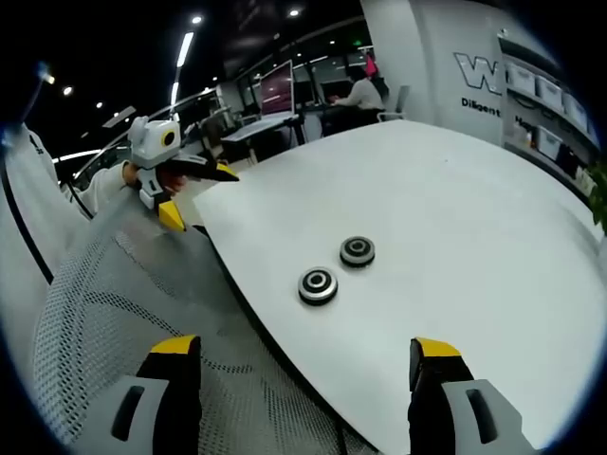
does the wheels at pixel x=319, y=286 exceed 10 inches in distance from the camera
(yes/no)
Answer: no
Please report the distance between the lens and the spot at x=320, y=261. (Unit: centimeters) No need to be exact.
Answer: The depth is 26 centimeters.
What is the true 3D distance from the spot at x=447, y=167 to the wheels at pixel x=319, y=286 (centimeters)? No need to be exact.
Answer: Estimated: 47 centimeters.
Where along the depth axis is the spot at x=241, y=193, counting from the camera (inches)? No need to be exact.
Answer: Estimated at 18 inches.
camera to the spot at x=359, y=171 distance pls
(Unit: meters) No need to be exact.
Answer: Its depth is about 0.44 meters.
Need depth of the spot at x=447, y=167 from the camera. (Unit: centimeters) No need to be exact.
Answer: I'd say 40 centimeters.
